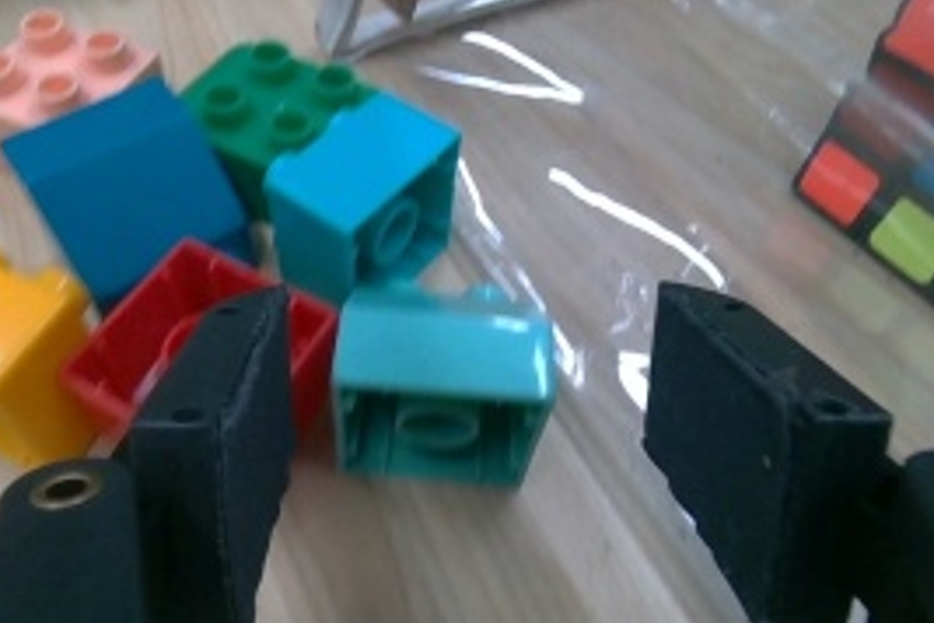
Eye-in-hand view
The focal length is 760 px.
I'm about to grab the teal brick @ x=439, y=383. How wide is it? Roughly 1.2 inches
How far away does the teal brick @ x=439, y=383 sit from the point where this was shot? Roughly 4.2 inches
